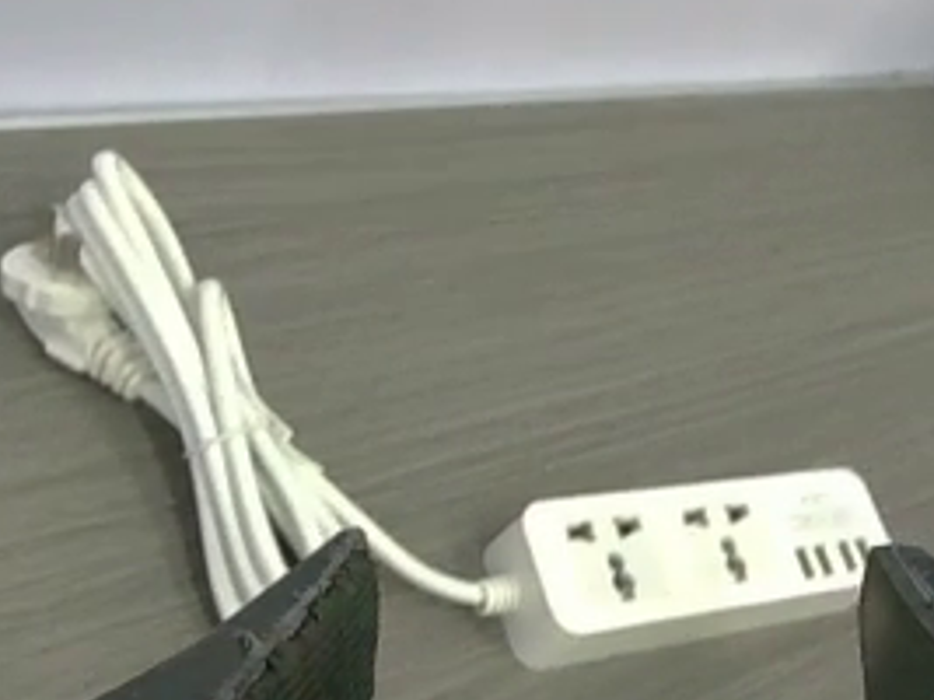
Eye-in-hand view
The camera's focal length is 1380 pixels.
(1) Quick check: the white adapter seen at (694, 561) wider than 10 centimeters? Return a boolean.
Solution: False
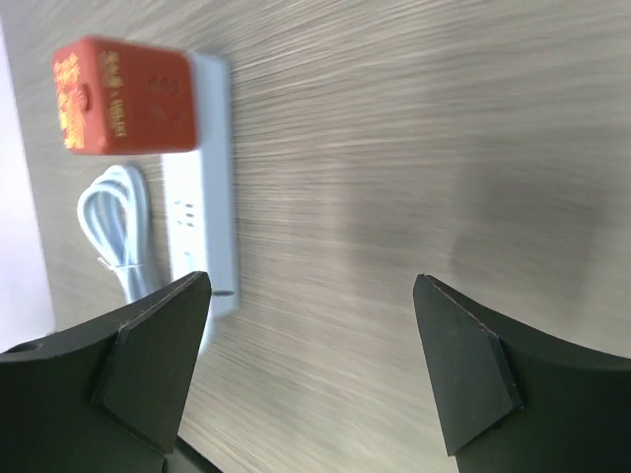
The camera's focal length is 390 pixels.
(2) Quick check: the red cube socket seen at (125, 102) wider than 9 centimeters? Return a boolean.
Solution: False
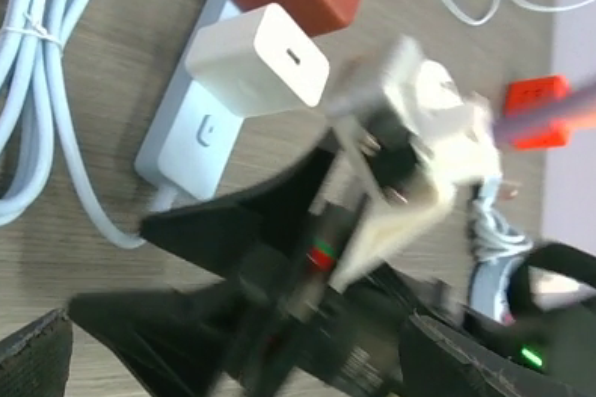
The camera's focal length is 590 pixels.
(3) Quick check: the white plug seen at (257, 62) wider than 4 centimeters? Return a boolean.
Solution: True
